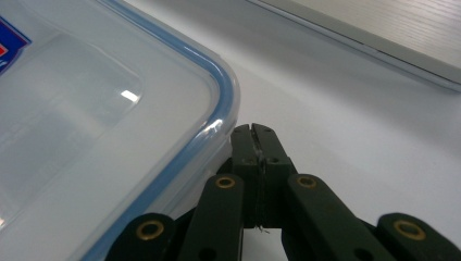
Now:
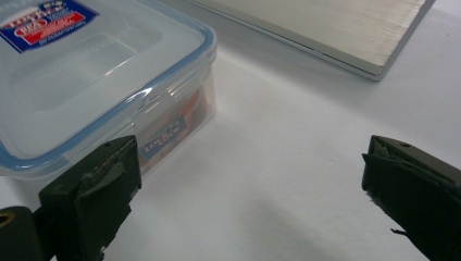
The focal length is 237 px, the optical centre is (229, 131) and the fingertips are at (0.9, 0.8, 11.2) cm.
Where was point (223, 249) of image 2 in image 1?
out of view
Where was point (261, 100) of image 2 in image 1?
[295, 132]
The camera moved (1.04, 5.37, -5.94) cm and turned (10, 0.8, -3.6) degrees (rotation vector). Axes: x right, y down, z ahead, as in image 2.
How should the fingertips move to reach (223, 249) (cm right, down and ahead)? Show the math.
Match in image 1: out of view, so can't triangulate
Depth by eye ≈ 13.6 cm
Right of the camera = (x − centre x) × depth / focal length = (223 − 229) × 13.6 / 237 = -0.3 cm
Down from the camera = (y − centre y) × depth / focal length = (249 − 131) × 13.6 / 237 = 6.8 cm
Offset = (right, down, depth) − fingertips = (-0.3, 6.8, 13.6) − (0.9, 0.8, 11.2) = (-1.2, 6.0, 2.4) cm
Between the fingers? no
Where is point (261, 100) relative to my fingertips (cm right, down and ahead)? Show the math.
Match in image 1: (295, 132)
Lens distortion: small
Without the rotation = (295, 132) rotated by (-10, -0.8, 3.6) degrees = (291, 178)
Disparity in y = 178 − 100 = 78 px
Pixels from centre = 178 − 131 = 47 px
Depth = (focal length × move down − pixels from centre × move ahead) / disparity = (237 × 5.37 − 47 × (-5.94)) / 78 = (1272.69 − (-279.18)) / 78 = 1551.87 / 78 = 19.9 cm
Right of the camera = (x − centre x) × depth / focal length = (261 − 229) × 19.9 / 237 = 2.7 cm
Down from the camera = (y − centre y) × depth / focal length = (100 − 131) × 19.9 / 237 = -2.6 cm
Offset = (right, down, depth) − fingertips = (2.7, -2.6, 19.9) − (0.9, 0.8, 11.2) = (1.8, -3.4, 8.7) cm
Between the fingers? no
